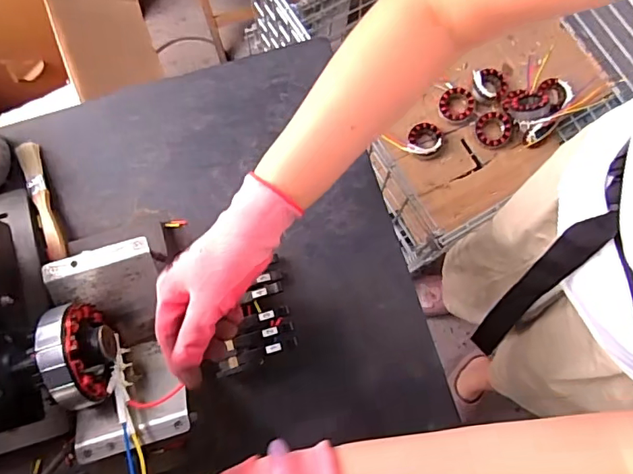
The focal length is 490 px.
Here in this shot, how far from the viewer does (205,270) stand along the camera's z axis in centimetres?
34.5

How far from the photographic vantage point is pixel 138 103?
1.832ft

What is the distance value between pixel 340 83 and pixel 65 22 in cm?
83.5

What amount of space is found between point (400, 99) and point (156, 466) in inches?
15.58

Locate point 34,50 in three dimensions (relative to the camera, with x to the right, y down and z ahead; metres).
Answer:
(-0.638, -0.422, 1.113)

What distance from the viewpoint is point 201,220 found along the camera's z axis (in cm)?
53.5

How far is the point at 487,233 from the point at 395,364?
0.336 m

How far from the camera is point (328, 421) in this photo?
493 mm

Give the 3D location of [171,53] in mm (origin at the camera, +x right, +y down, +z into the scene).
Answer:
(-425, -538, 1446)

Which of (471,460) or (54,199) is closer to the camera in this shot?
(471,460)

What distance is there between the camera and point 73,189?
54.2 cm

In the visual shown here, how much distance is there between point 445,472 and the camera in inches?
12.23

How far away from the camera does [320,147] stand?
357 mm

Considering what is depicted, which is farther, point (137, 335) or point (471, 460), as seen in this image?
point (137, 335)

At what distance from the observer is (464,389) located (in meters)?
1.174

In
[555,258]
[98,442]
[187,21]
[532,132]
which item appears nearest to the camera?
[98,442]

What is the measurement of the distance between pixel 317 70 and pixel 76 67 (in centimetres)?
61.0

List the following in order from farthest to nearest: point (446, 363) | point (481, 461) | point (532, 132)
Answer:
point (446, 363)
point (532, 132)
point (481, 461)

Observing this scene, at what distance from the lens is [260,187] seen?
348mm

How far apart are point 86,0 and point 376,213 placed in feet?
2.682

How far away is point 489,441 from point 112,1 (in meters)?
1.076

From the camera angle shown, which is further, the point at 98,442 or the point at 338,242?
the point at 338,242

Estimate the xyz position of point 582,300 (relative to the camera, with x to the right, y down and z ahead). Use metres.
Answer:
(0.262, 0.063, 0.485)
